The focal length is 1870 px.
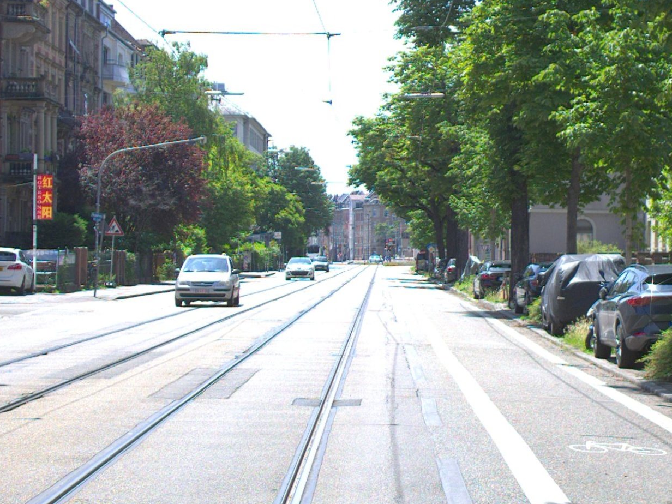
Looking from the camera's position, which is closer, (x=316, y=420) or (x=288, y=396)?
(x=316, y=420)

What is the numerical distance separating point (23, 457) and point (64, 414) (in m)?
3.47

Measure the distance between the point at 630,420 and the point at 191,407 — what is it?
427cm

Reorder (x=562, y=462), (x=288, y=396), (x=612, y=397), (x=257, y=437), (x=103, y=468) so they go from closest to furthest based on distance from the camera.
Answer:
(x=103, y=468) < (x=562, y=462) < (x=257, y=437) < (x=288, y=396) < (x=612, y=397)

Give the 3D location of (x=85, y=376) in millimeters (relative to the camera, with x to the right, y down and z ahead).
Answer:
(-2947, 1457, 22008)

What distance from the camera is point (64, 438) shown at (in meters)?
14.7

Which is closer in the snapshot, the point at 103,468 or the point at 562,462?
the point at 103,468

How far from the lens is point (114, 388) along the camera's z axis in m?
20.1

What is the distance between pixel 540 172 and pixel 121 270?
27788 mm

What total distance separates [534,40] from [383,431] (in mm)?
29732

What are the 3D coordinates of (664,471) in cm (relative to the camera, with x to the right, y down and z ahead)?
(241, 159, 1365)

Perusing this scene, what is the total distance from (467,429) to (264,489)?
4.60m

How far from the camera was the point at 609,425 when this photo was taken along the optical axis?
57.1 ft

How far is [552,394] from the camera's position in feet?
69.8

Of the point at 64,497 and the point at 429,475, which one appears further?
the point at 429,475

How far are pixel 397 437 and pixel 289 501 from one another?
4.04 meters

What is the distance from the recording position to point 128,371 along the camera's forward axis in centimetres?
2294

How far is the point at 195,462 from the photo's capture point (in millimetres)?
13293

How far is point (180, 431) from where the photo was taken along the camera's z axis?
15.5 m

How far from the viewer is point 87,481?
12.2m

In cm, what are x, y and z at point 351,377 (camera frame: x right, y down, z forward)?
(19, 155, 2325)

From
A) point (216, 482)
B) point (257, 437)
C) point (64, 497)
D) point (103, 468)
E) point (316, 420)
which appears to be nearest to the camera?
point (64, 497)

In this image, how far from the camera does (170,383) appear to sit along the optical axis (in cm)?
2103
